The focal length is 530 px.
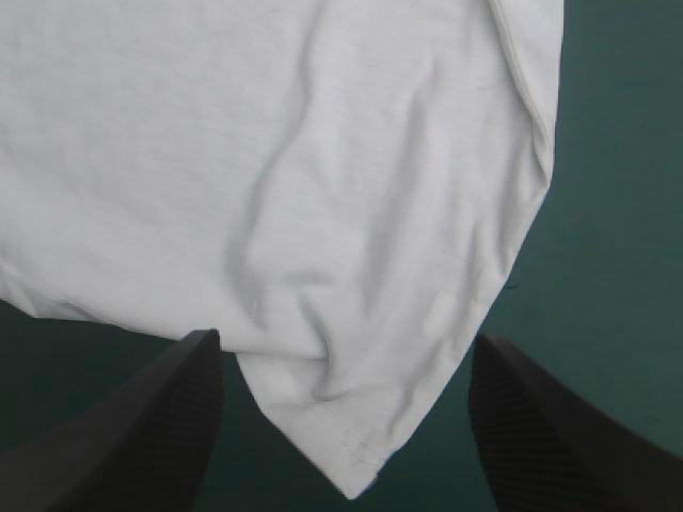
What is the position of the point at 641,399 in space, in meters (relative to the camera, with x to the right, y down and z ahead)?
(0.140, 0.078, 0.248)

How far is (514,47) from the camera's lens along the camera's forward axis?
251 millimetres

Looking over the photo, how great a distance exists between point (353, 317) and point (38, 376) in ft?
0.543

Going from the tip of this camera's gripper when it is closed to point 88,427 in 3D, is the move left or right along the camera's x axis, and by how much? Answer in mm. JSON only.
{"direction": "left", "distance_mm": 39}

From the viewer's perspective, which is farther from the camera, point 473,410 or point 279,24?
point 279,24

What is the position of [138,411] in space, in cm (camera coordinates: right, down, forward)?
(-3.2, 2.8, 8.4)

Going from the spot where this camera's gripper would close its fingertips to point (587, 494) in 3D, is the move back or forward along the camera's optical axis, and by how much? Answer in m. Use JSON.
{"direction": "back", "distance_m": 0.053}

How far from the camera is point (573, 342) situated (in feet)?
0.822

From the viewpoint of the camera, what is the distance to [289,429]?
0.809 ft

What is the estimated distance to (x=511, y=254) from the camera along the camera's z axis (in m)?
0.251

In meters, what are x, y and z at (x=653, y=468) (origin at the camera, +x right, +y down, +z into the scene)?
(0.041, 0.031, 0.070)

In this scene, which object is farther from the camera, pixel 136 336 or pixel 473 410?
pixel 136 336

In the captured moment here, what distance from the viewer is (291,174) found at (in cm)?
25.8

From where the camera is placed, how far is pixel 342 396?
0.252 metres

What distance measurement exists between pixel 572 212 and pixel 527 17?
0.311ft

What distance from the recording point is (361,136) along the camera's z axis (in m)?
0.256

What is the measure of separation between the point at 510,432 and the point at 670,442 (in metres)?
0.202

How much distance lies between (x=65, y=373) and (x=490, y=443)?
0.782 feet

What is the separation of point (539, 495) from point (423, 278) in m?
0.169

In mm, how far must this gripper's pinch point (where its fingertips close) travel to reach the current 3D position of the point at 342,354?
130

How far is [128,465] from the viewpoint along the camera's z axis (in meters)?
0.074

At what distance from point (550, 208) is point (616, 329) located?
2.52 inches

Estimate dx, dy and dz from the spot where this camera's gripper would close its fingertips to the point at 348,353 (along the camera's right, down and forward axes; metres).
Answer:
(0.002, 0.026, 0.128)

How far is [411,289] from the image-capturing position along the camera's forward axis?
254 mm

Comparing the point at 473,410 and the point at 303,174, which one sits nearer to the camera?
the point at 473,410
